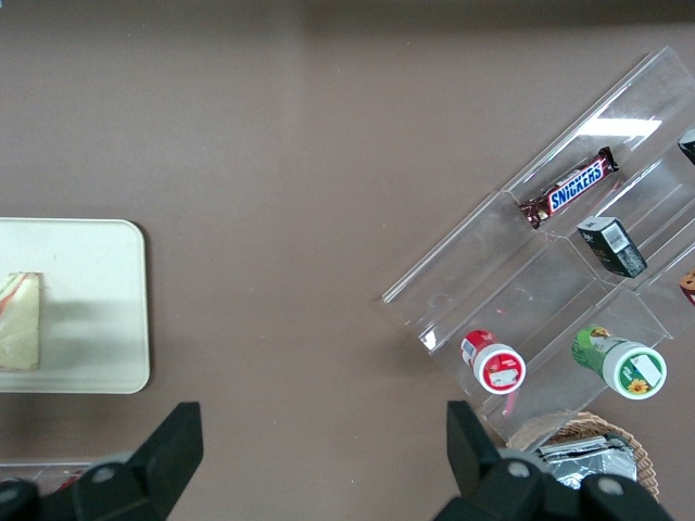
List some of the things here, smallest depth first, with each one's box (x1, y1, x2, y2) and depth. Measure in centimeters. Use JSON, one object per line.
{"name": "red white bottle", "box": [460, 330, 527, 395], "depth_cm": 45.3}
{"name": "small black box", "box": [578, 217, 647, 278], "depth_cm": 48.3}
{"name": "chocolate bar", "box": [520, 147, 619, 229], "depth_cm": 55.8}

